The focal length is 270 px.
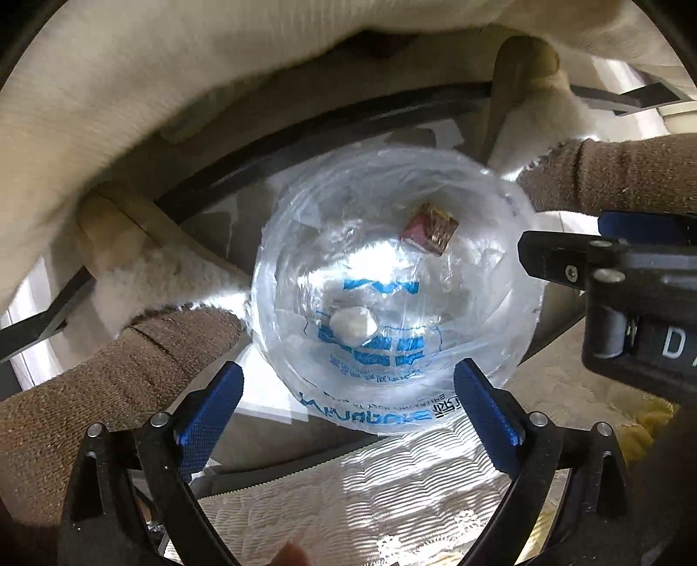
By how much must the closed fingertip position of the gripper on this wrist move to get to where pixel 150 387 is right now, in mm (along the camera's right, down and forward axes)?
(-136, 31, 7)

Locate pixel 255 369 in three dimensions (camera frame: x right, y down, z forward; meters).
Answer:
(-0.137, 0.113, 0.363)

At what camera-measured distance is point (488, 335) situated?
0.254 meters

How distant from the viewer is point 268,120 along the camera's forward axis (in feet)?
0.802

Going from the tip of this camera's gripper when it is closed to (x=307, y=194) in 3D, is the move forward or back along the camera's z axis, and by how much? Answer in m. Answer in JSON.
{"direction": "forward", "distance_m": 0.049}

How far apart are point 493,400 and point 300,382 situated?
0.535 feet

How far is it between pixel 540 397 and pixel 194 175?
420 millimetres

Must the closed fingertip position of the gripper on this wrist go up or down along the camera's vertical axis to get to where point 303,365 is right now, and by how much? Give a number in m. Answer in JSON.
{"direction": "down", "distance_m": 0.032}

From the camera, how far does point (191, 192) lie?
218mm

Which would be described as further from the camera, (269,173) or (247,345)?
(247,345)

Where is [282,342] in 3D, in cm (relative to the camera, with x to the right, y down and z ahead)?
(-5.4, 4.1, 20.8)

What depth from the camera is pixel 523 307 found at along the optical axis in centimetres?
20.9

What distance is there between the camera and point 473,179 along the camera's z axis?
0.180 m

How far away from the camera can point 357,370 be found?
30.7 centimetres

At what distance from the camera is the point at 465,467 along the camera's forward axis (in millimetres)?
193

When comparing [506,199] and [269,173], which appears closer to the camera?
[506,199]

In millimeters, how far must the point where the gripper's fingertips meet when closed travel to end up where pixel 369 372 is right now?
197

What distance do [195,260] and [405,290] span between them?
0.239 metres

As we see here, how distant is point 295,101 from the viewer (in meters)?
0.237

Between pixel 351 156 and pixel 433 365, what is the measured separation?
24.1cm

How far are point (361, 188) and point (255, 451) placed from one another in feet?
1.459

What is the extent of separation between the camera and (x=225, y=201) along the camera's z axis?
31.3 cm

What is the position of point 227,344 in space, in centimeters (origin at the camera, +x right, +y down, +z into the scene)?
(-12.3, 5.4, 24.7)

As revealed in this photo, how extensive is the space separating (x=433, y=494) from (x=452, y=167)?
0.886 feet

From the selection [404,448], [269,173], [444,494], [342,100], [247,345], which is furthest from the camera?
[247,345]

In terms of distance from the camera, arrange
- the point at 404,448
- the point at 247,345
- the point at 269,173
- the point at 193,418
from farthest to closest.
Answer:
the point at 247,345, the point at 269,173, the point at 404,448, the point at 193,418

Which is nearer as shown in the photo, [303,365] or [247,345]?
[303,365]
